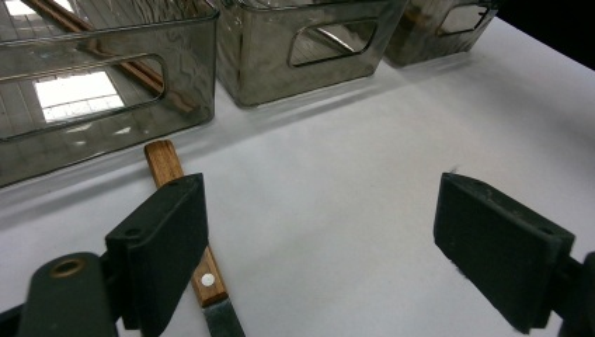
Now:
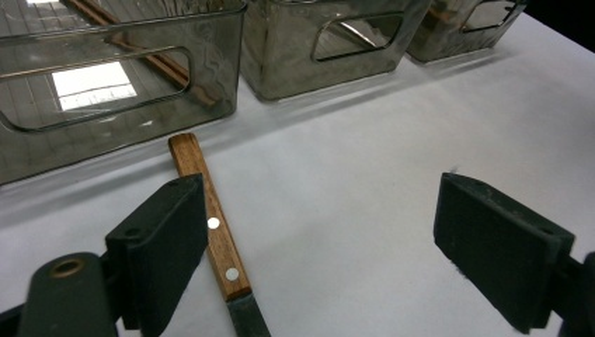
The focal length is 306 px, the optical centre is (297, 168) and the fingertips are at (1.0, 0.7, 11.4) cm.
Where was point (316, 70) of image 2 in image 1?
[294, 76]
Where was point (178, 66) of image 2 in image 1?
[155, 73]
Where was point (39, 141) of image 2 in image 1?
[9, 150]
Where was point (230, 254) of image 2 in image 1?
[206, 260]
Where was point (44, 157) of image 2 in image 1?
[14, 168]
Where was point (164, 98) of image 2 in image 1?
[140, 106]
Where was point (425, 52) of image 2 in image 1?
[403, 56]
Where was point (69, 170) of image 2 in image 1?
[41, 180]
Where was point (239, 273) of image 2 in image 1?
[215, 278]
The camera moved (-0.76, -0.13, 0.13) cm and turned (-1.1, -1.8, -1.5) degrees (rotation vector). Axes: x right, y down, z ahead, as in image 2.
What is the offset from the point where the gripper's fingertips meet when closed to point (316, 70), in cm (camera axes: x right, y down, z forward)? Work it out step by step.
Match in image 1: (294, 76)
Lens distortion: small
Without the rotation = (294, 76) rotated by (1.1, 1.8, 1.5) degrees = (306, 70)
Parallax in x = 306 - 316 = -10 px
Pixels from centre = 306 - 297 = 9 px
Depth = (focal length × move right - pixels from centre × move ahead) / parallax = (306 × (-0.76) - 9 × 0.13) / (-10) = (-232.56 - 1.17) / (-10) = -233.73 / (-10) = 23.4 cm
Right of the camera = (x - centre x) × depth / focal length = (316 - 297) × 23.4 / 306 = 1.5 cm
Down from the camera = (y - centre y) × depth / focal length = (70 - 168) × 23.4 / 306 = -7.5 cm
Offset = (right, down, depth) - fingertips = (1.5, -7.5, 23.4) - (1.0, 0.7, 11.4) = (0.5, -8.2, 12.0) cm
Is that point where the fingertips would close? no
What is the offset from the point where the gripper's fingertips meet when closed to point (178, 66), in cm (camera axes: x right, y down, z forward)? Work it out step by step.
Match in image 1: (155, 73)
Lens distortion: small
Without the rotation = (155, 73) rotated by (1.1, 1.8, 1.5) degrees = (168, 64)
Parallax in x = 168 - 178 = -10 px
Pixels from centre = 168 - 297 = -129 px
Depth = (focal length × move right - pixels from centre × move ahead) / parallax = (306 × (-0.76) - (-129) × 0.13) / (-10) = (-232.56 - (-16.77)) / (-10) = -215.79 / (-10) = 21.6 cm
Right of the camera = (x - centre x) × depth / focal length = (178 - 297) × 21.6 / 306 = -8.4 cm
Down from the camera = (y - centre y) × depth / focal length = (66 - 168) × 21.6 / 306 = -7.2 cm
Offset = (right, down, depth) - fingertips = (-8.4, -7.2, 21.6) - (1.0, 0.7, 11.4) = (-9.4, -7.9, 10.2) cm
Is that point where the fingertips would close? no
